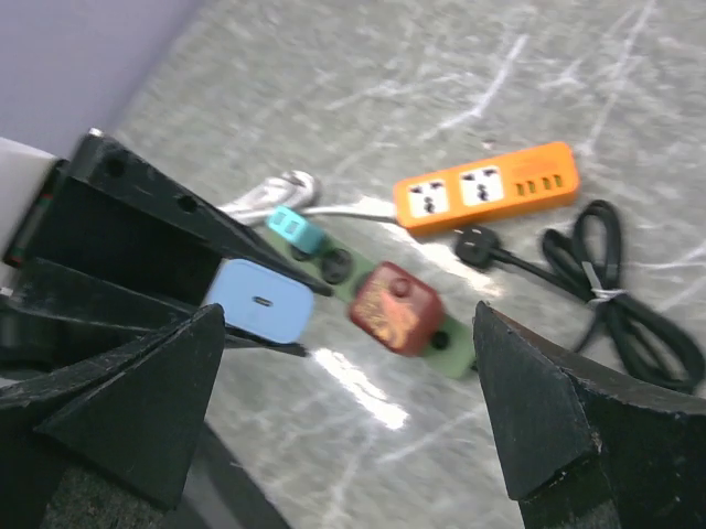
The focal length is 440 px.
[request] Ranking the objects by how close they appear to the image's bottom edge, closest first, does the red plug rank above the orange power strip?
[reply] Yes
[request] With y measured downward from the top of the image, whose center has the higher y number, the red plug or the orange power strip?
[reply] The red plug
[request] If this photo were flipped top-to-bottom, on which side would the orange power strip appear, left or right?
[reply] Right
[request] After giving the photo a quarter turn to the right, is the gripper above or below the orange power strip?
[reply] Above
